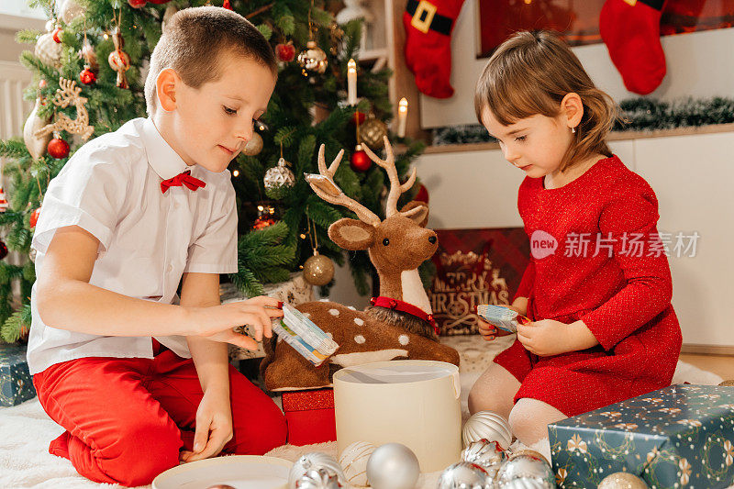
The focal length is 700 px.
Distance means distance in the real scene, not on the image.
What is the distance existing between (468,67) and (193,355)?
156cm

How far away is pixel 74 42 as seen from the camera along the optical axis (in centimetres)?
155

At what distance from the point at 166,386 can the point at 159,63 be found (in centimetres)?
52

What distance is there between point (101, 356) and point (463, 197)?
4.25ft

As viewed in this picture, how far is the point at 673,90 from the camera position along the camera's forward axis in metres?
2.11

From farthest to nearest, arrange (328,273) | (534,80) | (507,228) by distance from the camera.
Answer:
1. (507,228)
2. (328,273)
3. (534,80)

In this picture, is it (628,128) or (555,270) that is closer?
(555,270)

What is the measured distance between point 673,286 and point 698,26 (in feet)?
2.58

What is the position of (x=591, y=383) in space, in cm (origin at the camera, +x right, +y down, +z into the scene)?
(36, 22, 112)

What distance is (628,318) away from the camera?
1.10 m

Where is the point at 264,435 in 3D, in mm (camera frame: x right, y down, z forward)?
(-165, 308, 1136)

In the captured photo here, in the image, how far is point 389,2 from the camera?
2195 mm

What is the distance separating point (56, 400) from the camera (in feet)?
3.47

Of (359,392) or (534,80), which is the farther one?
(534,80)

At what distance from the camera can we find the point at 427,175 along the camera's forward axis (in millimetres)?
2170

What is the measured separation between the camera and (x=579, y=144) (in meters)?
1.19

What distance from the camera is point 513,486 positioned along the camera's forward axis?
773 mm

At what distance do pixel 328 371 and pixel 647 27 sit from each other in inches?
55.2

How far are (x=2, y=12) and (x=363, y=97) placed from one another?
103 cm

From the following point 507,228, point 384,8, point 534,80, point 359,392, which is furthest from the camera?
point 384,8

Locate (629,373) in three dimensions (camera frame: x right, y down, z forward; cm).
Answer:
(42, 21, 113)

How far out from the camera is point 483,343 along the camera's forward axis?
187 cm

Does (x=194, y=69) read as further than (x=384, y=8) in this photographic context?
No
